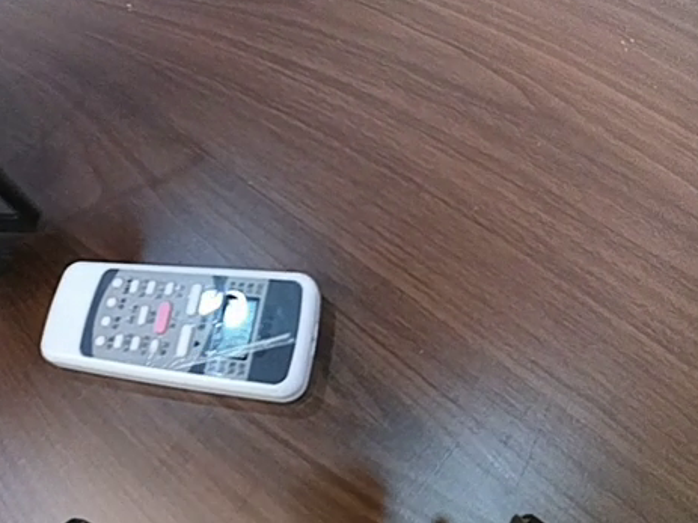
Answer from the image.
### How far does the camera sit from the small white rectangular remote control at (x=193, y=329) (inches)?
About 8.3 in

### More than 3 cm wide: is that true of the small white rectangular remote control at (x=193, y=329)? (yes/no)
Yes

